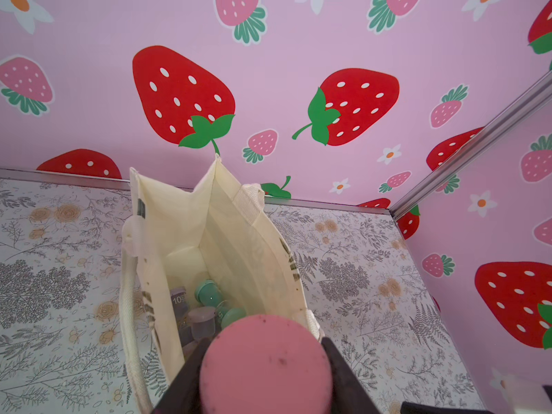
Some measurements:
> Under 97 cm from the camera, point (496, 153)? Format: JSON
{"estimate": true}
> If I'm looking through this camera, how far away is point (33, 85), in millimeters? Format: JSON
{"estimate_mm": 361}
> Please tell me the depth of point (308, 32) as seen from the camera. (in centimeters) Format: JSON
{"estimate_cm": 38.2}
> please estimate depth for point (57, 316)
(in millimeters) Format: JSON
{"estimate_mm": 345}
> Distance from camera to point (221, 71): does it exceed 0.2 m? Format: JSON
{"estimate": true}
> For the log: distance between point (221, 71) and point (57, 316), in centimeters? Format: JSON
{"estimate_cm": 45.4}
